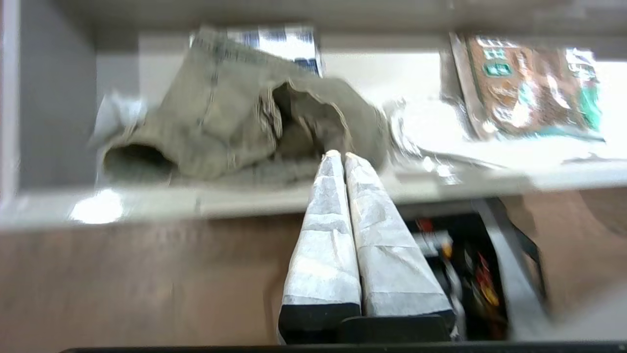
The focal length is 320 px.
**I need the actual distance from the surface at (265,190) to the denim garment located at (229,122), not the on-screen one. Answer in a sentence.**
The Euclidean distance from the surface at (265,190) to the denim garment located at (229,122) measures 0.17 m.

**Which of the surface at (566,68) or the surface at (303,63) is the shorter distance from the camera? Answer in a sentence.**
Of the two, the surface at (566,68) and the surface at (303,63), the one nearest the camera is the surface at (303,63).

**As seen in the photo, which lies farther from the camera: the surface at (282,189) or the denim garment located at (229,122)? Answer in a sentence.**
Between the surface at (282,189) and the denim garment located at (229,122), the object deeper in the scene is the denim garment located at (229,122).

**So how far away from us is the surface at (265,190) in this picture? Answer in a sentence.**
In camera coordinates, the surface at (265,190) has a depth of 0.33 m.

**Please report the distance between the lens and the surface at (96,14). Answer in a sentence.**
Relative to the camera, the surface at (96,14) sits at a depth of 0.45 m.

**What's the depth to the surface at (113,48)? Answer in a sentence.**
The range from the camera to the surface at (113,48) is 0.49 m.

